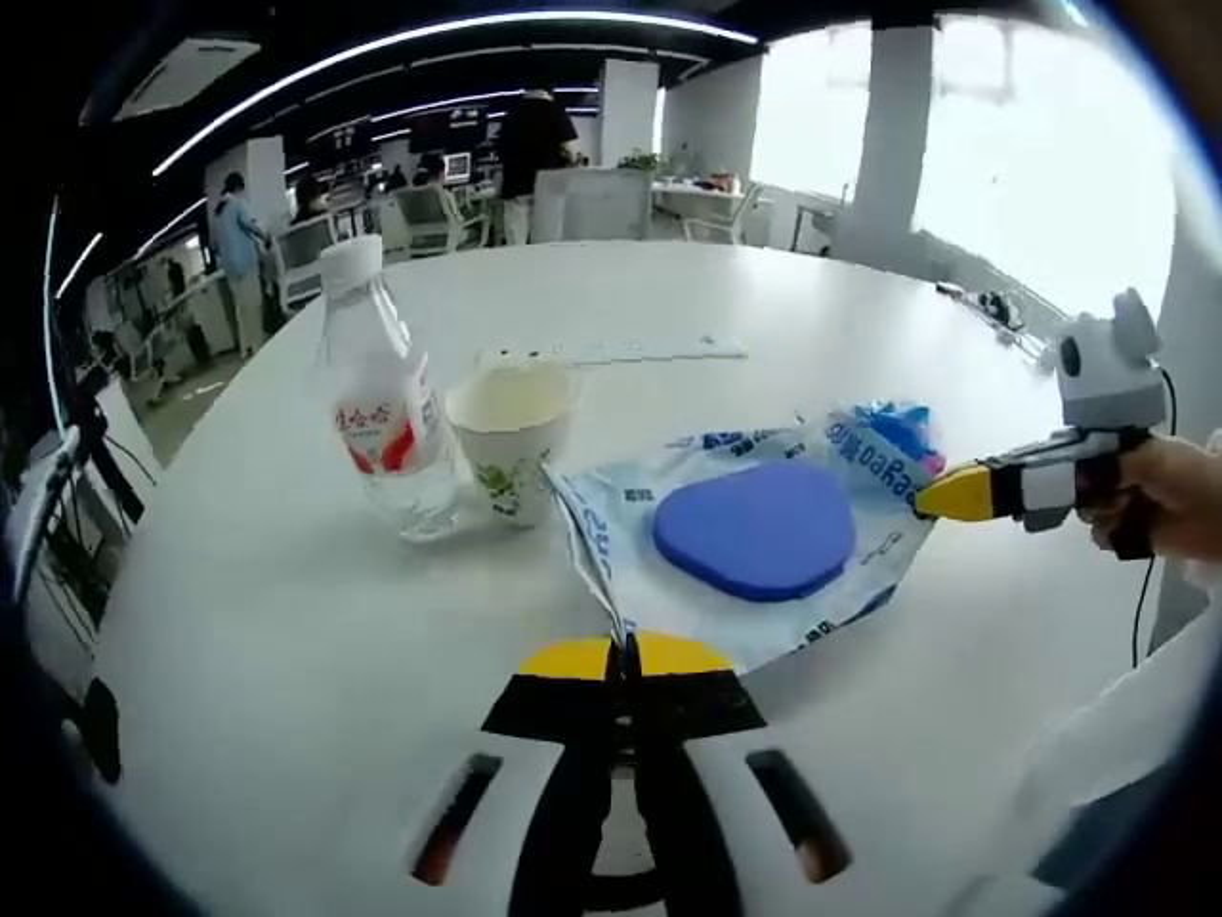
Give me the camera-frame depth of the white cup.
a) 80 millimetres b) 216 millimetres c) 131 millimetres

b) 216 millimetres

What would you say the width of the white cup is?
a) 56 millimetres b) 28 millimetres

a) 56 millimetres

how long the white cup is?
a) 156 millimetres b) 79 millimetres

b) 79 millimetres

